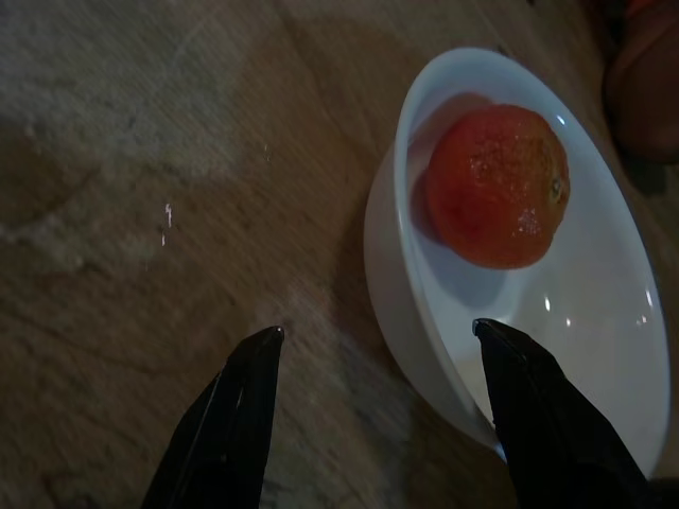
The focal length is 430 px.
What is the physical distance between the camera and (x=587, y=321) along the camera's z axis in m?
0.19

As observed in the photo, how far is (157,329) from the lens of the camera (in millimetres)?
106

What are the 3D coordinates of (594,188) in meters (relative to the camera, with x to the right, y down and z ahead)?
(0.116, -0.029, 0.193)

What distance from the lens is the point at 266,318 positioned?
4.98 inches

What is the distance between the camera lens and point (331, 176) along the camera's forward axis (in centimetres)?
15.3

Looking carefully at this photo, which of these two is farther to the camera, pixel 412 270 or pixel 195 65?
pixel 195 65

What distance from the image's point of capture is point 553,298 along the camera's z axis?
0.669ft

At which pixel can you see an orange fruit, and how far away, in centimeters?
(498, 182), 14.5 centimeters

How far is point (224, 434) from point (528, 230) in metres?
0.12

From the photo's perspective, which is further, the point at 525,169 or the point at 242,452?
the point at 525,169

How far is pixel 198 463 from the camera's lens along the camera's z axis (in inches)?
2.52

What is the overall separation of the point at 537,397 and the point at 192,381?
8.1 centimetres

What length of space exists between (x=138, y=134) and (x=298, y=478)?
10.6 cm

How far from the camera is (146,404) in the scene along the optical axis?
3.95 inches

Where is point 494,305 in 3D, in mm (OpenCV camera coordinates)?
(67, 24, 183)

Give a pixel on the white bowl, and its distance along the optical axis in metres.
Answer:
[424, 361], 0.111 metres

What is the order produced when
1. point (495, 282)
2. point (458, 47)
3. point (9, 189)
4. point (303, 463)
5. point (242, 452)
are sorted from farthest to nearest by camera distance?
point (458, 47) > point (495, 282) > point (303, 463) > point (9, 189) > point (242, 452)

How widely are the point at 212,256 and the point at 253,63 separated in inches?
2.80

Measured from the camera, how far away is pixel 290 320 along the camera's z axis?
130 mm
